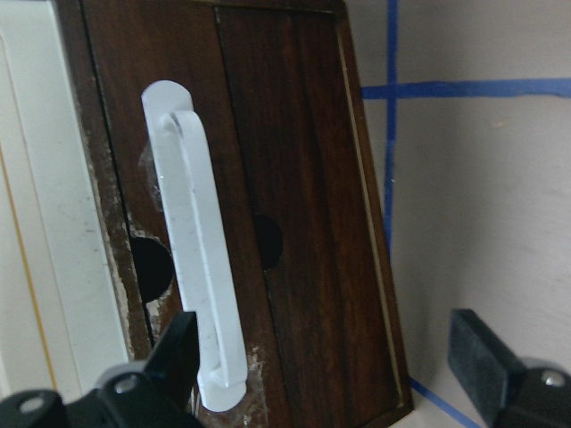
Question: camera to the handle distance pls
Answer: Roughly 24.6cm.

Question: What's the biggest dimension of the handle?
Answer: Roughly 20.6cm.

